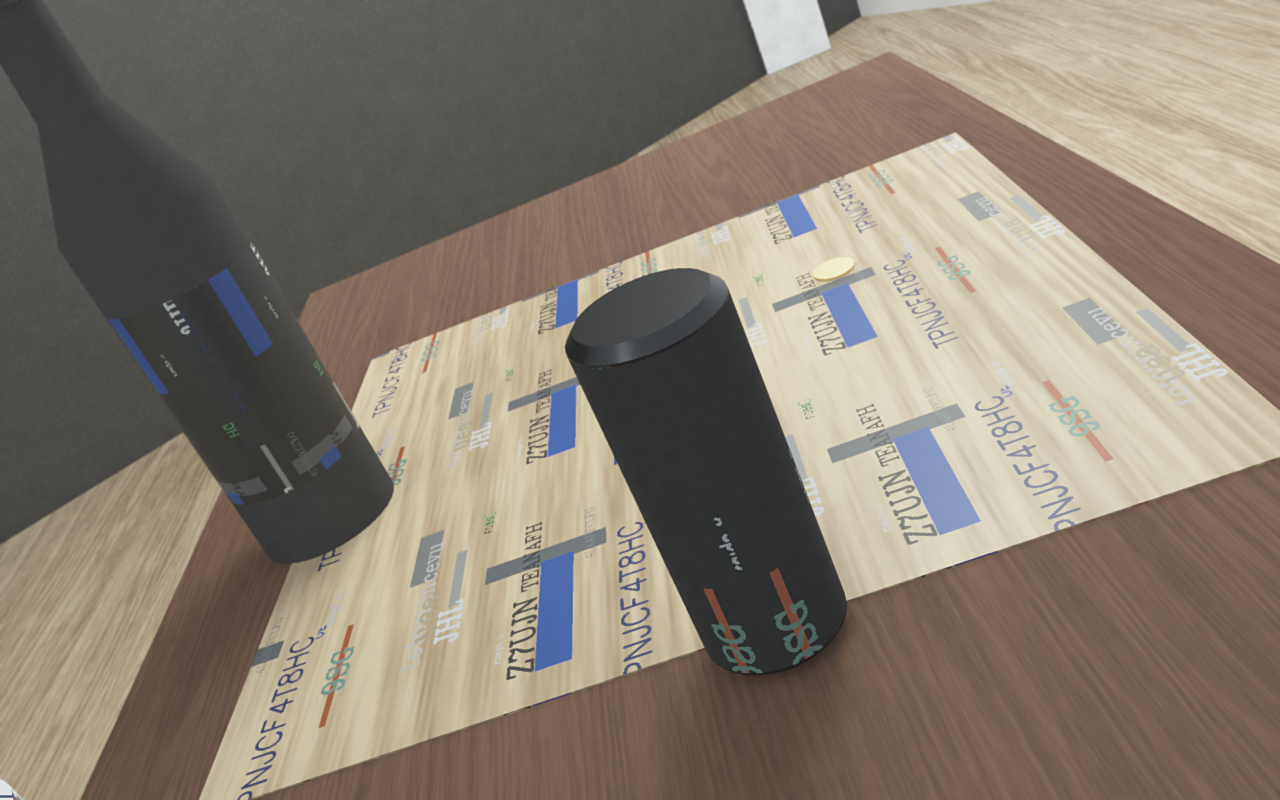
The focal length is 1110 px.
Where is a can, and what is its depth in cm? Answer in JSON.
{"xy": [709, 467], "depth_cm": 33.2}
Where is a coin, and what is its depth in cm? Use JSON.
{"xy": [833, 269], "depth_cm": 62.3}
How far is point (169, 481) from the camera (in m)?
2.466
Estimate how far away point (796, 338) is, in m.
0.575
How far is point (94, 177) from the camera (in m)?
0.485
